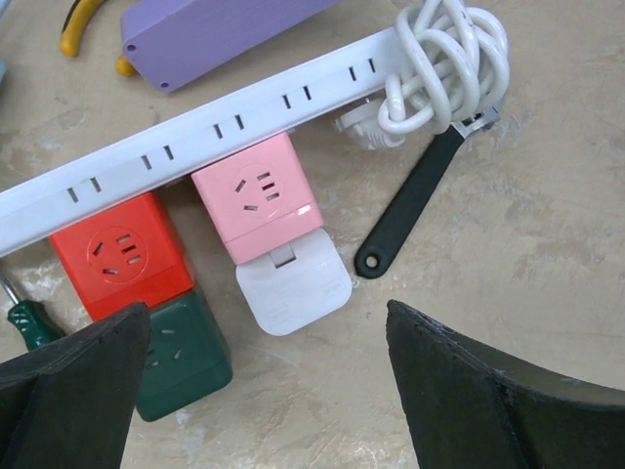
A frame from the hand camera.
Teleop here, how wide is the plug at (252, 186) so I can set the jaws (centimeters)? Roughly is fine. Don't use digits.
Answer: Six centimetres
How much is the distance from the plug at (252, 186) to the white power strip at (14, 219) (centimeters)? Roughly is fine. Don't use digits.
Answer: Thirteen centimetres
